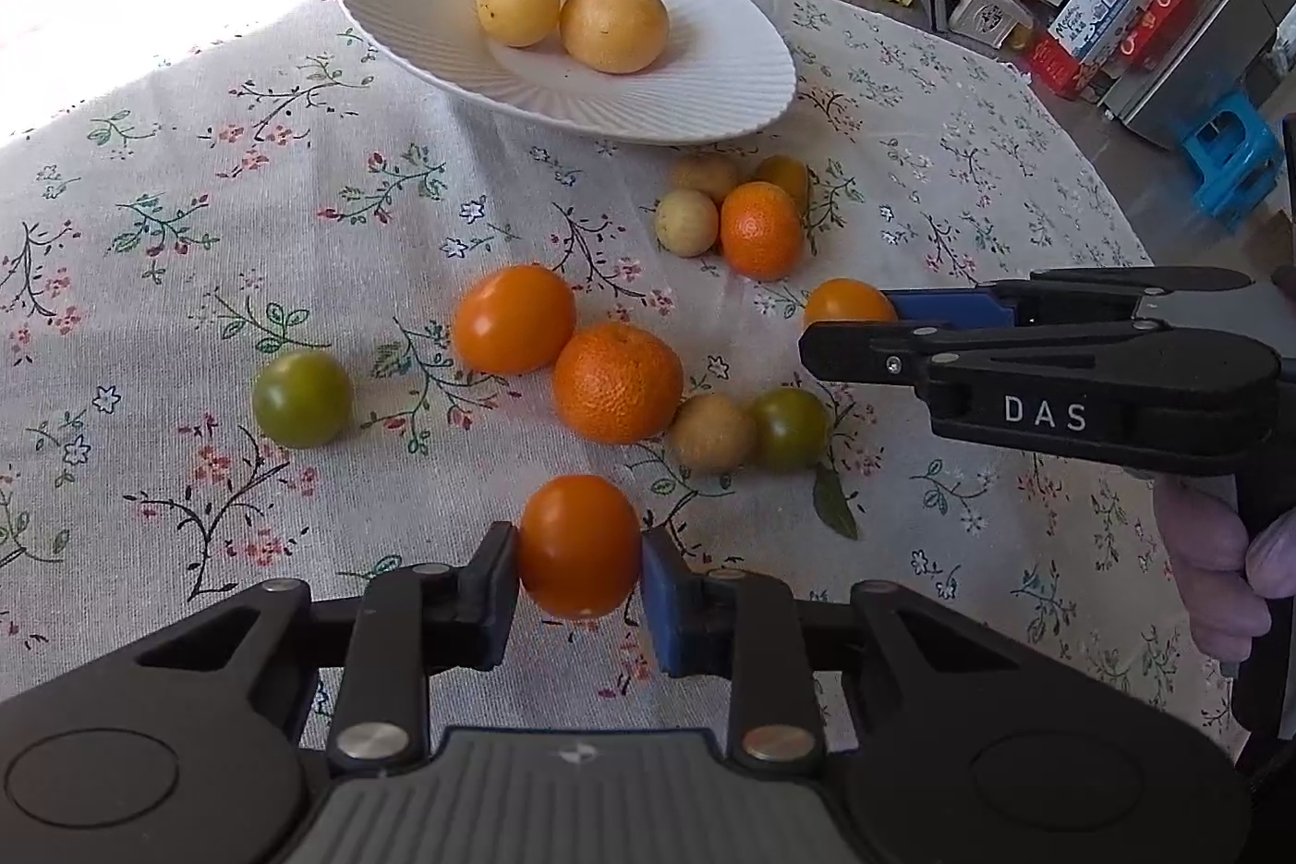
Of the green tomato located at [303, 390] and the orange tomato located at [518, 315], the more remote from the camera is the orange tomato.
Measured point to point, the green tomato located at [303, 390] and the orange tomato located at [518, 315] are sixty-three millimetres apart.
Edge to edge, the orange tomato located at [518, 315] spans thirty-six millimetres.
